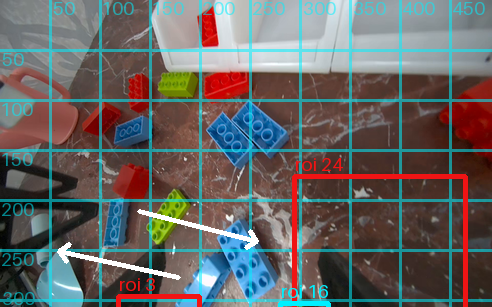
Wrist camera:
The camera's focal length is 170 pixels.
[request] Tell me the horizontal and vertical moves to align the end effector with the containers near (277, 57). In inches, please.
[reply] 1.8 inches right, then 3.6 inches up.
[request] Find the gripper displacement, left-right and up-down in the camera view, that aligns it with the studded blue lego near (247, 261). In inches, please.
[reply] 0.4 inches right, then 2.8 inches down.
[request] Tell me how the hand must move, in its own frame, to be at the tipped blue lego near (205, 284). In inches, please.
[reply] 1.2 inches left, then 3.6 inches down, then 1.4 inches forward.
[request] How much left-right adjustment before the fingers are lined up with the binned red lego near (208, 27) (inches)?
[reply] 1.8 inches left.
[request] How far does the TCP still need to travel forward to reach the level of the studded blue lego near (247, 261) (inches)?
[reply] 1.7 inches.
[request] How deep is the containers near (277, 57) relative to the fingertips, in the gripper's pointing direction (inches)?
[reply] 6.4 inches.
